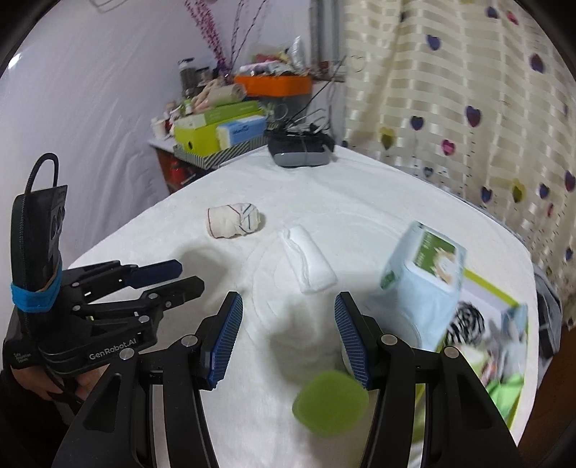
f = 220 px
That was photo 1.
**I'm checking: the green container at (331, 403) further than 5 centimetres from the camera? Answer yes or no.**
yes

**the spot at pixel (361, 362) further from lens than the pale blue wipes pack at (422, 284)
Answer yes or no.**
no

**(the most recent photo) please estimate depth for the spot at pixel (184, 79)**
81.3 centimetres

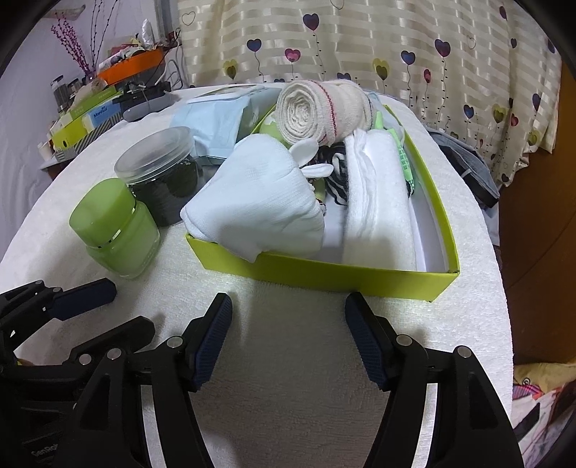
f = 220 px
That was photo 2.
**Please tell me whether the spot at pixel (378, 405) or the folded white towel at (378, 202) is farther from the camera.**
the folded white towel at (378, 202)

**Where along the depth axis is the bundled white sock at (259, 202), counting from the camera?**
9.0 centimetres

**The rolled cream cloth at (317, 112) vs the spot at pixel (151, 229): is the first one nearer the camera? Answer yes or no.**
yes

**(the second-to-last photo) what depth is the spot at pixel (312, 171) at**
47.4 centimetres

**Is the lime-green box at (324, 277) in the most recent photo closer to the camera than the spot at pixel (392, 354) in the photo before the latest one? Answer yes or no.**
no

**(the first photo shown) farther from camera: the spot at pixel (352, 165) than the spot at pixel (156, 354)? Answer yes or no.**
yes

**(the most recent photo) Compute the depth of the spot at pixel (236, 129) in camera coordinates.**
17.1 centimetres

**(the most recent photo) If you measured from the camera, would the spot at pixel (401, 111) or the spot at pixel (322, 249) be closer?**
the spot at pixel (322, 249)

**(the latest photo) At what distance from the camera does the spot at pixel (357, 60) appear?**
47.2 centimetres

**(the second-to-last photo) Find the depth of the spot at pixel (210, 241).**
32.4 centimetres

